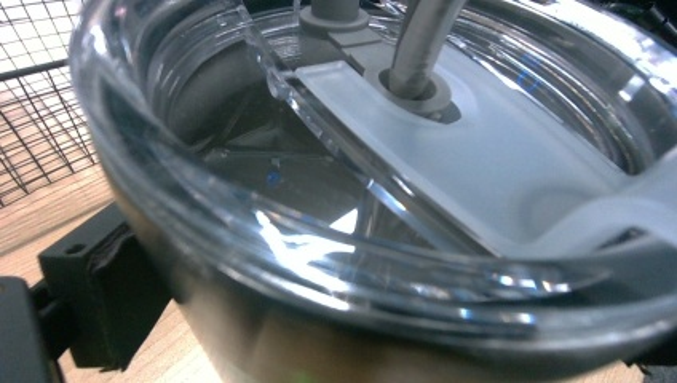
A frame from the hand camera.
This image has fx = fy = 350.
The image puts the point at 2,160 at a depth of 244 mm.
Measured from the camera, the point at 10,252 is 200 mm away.
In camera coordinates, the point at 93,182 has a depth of 240 mm.
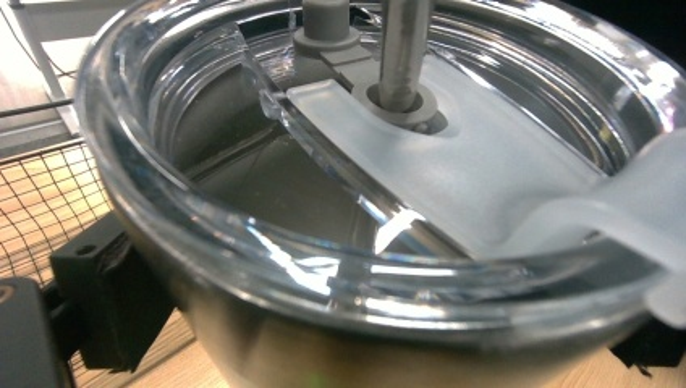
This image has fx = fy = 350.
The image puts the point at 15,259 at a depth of 298 mm.
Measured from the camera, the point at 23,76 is 1561 mm away.
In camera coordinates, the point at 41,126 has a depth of 1352 mm.
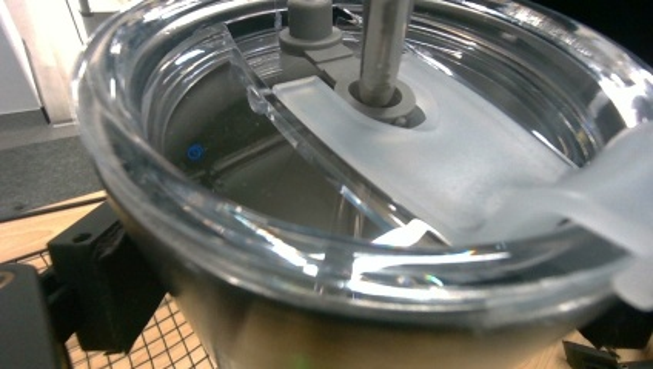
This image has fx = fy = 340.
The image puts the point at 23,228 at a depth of 348 mm.
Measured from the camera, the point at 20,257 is 328 mm away.
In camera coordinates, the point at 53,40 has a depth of 1709 mm.
